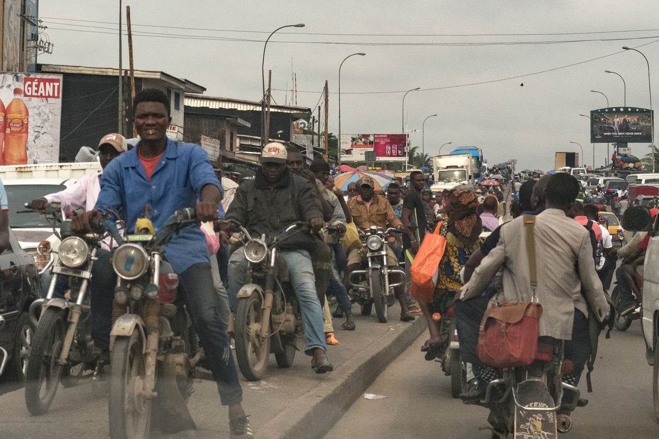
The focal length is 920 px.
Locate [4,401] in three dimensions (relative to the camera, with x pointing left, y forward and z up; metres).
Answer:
(2.11, 5.98, -1.19)

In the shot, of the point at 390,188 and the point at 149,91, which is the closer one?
the point at 149,91

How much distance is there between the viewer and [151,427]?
4941 millimetres

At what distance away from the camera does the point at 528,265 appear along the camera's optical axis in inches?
202

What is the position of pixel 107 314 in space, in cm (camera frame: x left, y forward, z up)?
(113, 468, -48)

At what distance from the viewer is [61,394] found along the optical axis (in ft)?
20.9

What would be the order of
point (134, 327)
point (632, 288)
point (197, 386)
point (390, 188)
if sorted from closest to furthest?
point (134, 327)
point (197, 386)
point (632, 288)
point (390, 188)

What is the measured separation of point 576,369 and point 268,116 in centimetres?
3352

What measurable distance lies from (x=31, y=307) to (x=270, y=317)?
210 cm

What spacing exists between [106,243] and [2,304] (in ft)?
7.66

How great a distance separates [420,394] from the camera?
311 inches

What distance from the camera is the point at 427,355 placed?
805cm

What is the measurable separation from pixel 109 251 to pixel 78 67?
39147 mm

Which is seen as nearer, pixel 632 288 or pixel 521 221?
pixel 521 221

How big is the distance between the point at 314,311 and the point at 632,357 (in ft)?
15.9

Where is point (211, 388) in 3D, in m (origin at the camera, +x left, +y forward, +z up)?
(0.86, 6.68, -1.23)

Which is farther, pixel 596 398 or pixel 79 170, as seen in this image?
pixel 79 170

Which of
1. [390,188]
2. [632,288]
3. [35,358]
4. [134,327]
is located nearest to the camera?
[134,327]

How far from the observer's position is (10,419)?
5.35 metres

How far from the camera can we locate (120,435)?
4.06 metres

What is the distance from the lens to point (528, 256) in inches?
202

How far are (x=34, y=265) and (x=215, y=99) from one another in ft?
176

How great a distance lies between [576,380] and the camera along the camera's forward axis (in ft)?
17.6
